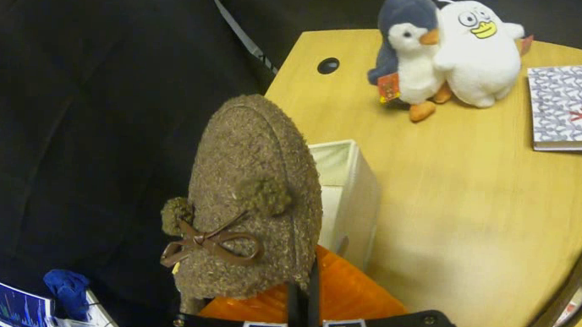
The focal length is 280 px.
What is the Euclidean distance between the white storage box located at (x=350, y=198) and the surface at (x=362, y=62)?
43.9 centimetres.

Need depth of the white storage box located at (x=350, y=198) from the camera.
28.7 centimetres.

Depth estimate for the wooden table located at (x=481, y=206), please.
33.9 centimetres.

The white duck located at (x=477, y=54) is further than the brown fuzzy shoe located at (x=249, y=198) by how much?
19.2 centimetres.

In terms of distance from the camera, does the surface at (x=255, y=302) exceed the surface at (x=321, y=163)?
Nope.

Quick check: how far is the white duck located at (x=477, y=54) from the grey penguin located at (x=409, y=50)?
10.8 centimetres.

In this picture, how far from the camera is the grey penguin located at (x=409, y=50)?
34.1 centimetres.

